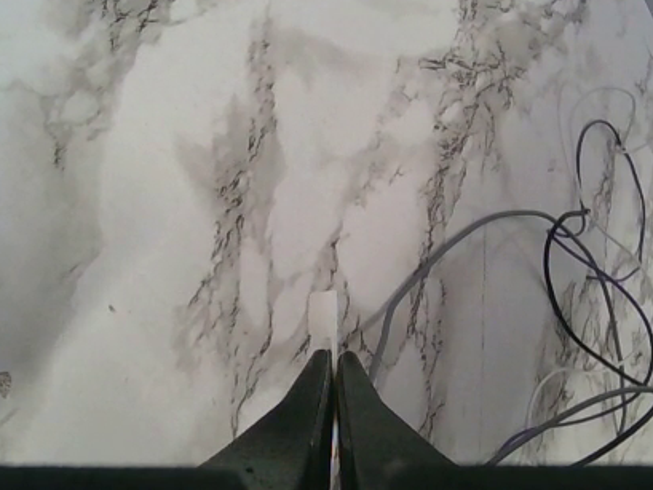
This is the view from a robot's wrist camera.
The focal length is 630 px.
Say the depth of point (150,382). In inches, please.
7.1 inches
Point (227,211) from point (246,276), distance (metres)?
0.022 metres
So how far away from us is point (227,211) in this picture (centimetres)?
20.8 centimetres
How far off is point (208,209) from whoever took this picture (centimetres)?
20.3 centimetres
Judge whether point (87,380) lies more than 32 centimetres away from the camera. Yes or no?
no
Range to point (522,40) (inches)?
14.4 inches
